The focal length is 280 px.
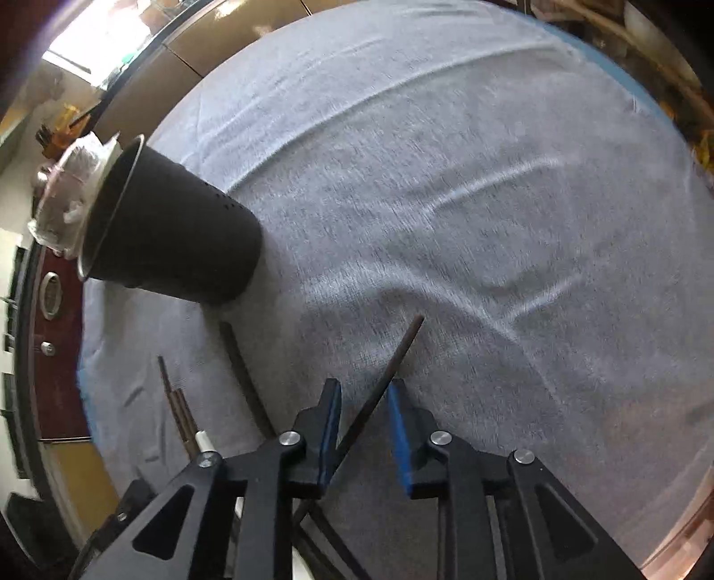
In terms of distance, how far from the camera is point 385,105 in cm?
15.0

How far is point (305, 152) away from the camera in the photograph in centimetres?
16.5

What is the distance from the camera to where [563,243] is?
0.11 meters

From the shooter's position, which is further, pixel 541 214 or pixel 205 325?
pixel 205 325

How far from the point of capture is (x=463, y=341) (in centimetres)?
11.9

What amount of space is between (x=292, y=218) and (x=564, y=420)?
0.615 feet

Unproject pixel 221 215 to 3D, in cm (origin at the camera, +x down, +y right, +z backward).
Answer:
(-5.6, -7.9, -13.3)

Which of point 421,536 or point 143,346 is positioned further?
point 143,346

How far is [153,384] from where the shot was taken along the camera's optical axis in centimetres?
19.4

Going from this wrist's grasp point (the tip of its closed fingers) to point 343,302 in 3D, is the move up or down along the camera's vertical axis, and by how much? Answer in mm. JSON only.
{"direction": "up", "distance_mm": 43}

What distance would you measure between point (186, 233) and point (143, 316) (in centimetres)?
17.3

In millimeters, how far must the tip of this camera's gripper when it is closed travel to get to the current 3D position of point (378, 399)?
8

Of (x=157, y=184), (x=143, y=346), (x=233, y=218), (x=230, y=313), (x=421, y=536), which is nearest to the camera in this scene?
(x=157, y=184)

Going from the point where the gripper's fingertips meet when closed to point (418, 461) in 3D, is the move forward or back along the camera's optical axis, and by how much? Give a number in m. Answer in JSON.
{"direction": "back", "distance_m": 0.059}

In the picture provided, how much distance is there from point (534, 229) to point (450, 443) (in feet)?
0.35

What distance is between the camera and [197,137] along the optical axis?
0.767 feet

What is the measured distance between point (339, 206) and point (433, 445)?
0.431 ft

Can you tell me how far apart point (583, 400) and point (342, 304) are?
0.13 meters

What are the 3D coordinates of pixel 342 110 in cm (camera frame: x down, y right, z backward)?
(-15.1, -1.5, -16.2)

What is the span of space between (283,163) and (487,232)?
0.15 meters

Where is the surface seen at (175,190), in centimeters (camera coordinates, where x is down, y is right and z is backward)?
(-6.0, -9.0, -10.0)

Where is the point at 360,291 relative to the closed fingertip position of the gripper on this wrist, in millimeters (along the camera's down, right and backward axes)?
(-48, -2, -9)

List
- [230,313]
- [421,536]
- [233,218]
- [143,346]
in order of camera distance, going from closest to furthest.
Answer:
1. [421,536]
2. [233,218]
3. [230,313]
4. [143,346]

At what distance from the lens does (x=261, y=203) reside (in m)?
0.17

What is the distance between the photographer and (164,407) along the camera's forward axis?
0.605ft

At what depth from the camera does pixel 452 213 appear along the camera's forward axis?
5.01 inches

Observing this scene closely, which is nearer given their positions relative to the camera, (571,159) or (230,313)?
(571,159)
